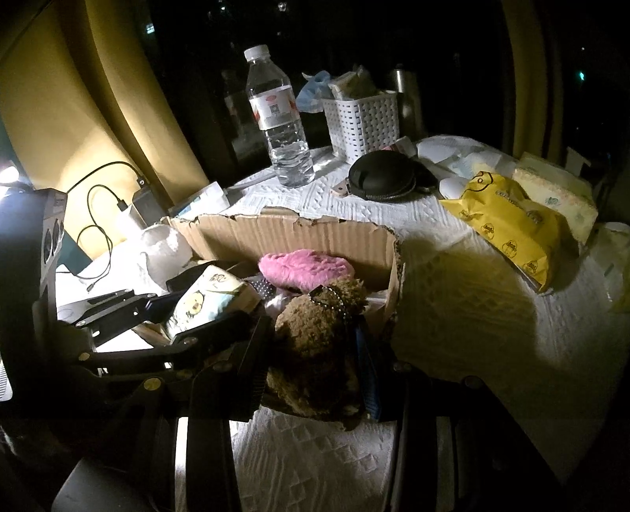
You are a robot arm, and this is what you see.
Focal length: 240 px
Kindly provide the distance between the brown plush toy at 315,339 and the spot at 495,168. In meters, please.
0.310 meters
how far away is the spot at 213,280 from the camera in this shot
In meters, please.
0.158 meters
Estimate the real-world distance between the spot at 213,280 and the spot at 212,84. In meters, please.
0.383 meters
What's the range from the camera to the spot at 255,375, in meters?
0.075 meters
How far is the brown plush toy at 315,339 from where the picture was taken, in meters?
0.103 meters
How far is the spot at 495,168 from me, looking through this camera, in meters?
0.233 meters
what depth is the spot at 411,222 at
In meters, please.
0.261 meters
